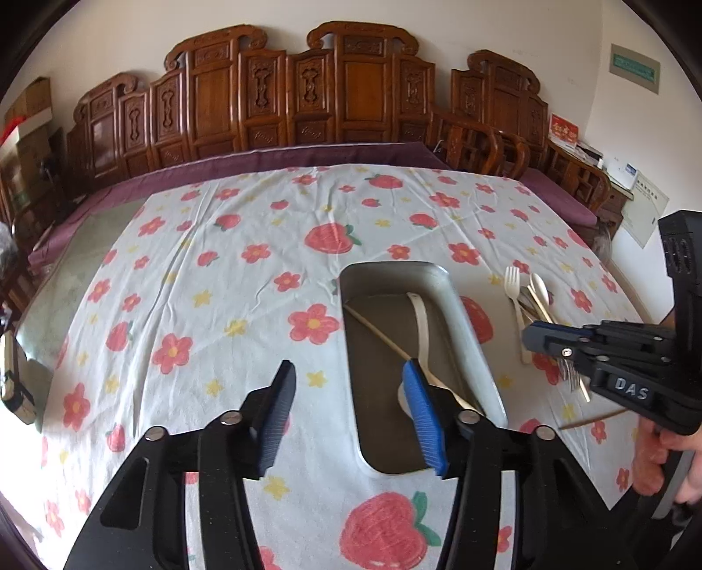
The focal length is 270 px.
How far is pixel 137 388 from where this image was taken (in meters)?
0.221

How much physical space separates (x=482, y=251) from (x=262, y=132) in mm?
1099

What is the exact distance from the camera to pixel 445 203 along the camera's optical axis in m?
0.506

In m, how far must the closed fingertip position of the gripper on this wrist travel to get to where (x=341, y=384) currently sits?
0.130

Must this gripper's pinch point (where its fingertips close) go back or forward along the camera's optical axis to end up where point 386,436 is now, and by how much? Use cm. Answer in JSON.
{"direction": "forward", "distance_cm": 8.7}

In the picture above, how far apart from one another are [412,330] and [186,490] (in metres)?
0.289

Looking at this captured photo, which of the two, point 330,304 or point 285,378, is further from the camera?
point 330,304

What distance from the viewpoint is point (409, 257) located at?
15.01 inches

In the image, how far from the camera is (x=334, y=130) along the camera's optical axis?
1061 millimetres

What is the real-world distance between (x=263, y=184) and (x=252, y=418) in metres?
0.553

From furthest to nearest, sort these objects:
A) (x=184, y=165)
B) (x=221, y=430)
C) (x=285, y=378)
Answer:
(x=184, y=165)
(x=285, y=378)
(x=221, y=430)

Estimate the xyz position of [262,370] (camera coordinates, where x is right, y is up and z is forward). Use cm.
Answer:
(-8.9, -7.2, 25.6)

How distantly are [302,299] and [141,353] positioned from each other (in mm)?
219

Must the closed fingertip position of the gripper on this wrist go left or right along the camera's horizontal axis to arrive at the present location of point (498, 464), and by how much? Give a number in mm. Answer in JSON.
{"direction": "right", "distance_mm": 40}

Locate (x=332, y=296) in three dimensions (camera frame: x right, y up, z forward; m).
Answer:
(-0.022, 0.002, 0.325)

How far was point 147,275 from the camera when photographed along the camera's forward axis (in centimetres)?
33.7

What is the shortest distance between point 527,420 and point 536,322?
0.460ft

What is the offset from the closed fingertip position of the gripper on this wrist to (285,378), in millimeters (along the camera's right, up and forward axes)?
(-26, 2, -27)

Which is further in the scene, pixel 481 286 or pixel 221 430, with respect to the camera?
pixel 481 286

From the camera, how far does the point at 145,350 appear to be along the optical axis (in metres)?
0.255

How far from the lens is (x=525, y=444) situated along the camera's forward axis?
0.064 metres

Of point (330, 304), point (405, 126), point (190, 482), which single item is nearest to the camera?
point (190, 482)

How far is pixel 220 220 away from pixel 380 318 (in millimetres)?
339

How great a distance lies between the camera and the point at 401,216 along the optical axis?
1.497 feet

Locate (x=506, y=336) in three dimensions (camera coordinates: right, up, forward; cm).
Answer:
(19.4, -4.8, 29.4)

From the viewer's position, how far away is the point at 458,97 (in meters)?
1.004

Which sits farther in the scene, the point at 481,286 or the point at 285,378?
the point at 481,286
